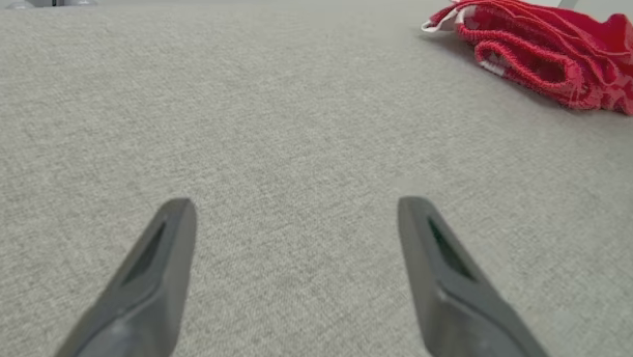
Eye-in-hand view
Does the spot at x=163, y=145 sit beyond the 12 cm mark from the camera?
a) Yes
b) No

a)

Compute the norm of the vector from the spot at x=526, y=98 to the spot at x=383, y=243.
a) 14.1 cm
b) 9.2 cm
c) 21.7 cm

c)

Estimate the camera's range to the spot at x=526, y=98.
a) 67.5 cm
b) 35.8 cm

b)

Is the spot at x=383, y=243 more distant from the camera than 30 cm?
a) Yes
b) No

b)

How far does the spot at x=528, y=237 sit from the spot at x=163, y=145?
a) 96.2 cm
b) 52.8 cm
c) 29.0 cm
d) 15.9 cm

d)

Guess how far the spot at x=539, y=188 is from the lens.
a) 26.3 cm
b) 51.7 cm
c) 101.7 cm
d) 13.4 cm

a)

